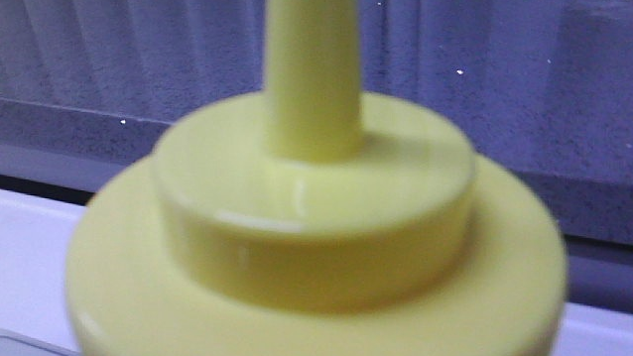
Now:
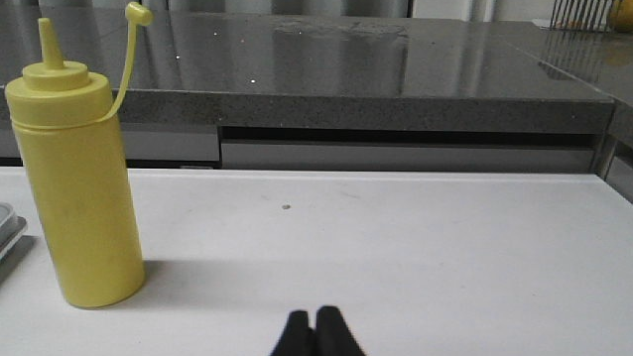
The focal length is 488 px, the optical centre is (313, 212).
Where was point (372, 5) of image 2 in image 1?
out of view
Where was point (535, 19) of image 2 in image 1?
out of view
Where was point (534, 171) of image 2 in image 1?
out of view
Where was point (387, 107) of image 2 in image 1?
out of view
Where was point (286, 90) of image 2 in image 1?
out of view
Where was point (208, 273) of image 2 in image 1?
out of view
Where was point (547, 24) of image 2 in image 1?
out of view
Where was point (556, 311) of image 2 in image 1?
out of view
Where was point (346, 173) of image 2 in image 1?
out of view
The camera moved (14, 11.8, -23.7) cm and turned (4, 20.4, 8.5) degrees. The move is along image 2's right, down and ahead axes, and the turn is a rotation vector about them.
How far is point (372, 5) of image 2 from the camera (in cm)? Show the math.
Match in image 1: out of view, so can't triangulate
Depth by eye ≈ 111.9 cm
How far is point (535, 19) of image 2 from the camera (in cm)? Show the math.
Match in image 1: out of view, so can't triangulate
Depth by eye ≈ 113.1 cm
